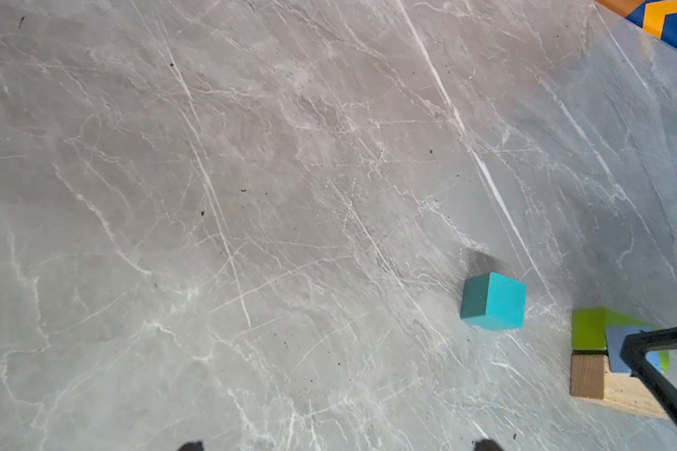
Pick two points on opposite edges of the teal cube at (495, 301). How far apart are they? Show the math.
Actual size ≈ 4.1 cm
Edge pixels: (463, 297), (524, 305)
Size in pixels = √((524 − 463)² + (305 − 297)²) = 62 px
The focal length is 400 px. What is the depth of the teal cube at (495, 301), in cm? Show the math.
Depth = focal length × actual size / size in pixels = 400 × 4.1 / 62 = 26.5 cm
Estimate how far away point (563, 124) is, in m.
0.37
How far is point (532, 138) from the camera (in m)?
0.36
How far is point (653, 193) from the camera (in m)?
0.39
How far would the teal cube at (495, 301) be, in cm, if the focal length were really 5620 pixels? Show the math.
Depth = focal length × actual size / size in pixels = 5620 × 4.1 / 62 = 371.6 cm
